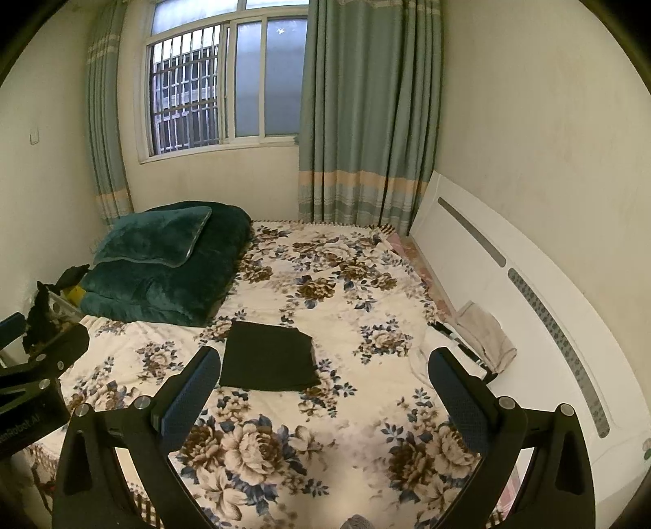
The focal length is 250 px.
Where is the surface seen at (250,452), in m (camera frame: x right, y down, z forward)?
(-0.204, 0.480, 0.540)

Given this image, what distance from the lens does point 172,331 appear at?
0.841 m

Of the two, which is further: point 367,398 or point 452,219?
point 452,219

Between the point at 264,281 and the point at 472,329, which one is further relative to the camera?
the point at 264,281

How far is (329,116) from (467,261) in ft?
3.713

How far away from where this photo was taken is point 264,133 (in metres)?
1.522

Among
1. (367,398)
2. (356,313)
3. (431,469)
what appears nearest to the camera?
(431,469)

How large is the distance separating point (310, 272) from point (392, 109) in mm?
1116

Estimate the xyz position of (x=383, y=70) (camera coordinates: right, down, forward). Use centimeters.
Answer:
(35.6, -125.1, 111.3)

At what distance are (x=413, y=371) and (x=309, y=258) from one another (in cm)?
73.5

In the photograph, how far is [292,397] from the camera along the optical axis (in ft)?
2.293

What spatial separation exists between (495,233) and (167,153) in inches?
88.27

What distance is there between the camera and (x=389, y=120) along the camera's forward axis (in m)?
1.292

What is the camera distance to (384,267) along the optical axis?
123.3cm

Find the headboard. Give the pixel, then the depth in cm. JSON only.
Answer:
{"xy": [508, 285], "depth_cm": 75.3}

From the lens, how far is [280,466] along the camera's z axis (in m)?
0.518

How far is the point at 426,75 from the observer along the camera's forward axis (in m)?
1.085

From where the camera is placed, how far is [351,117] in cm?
132.0
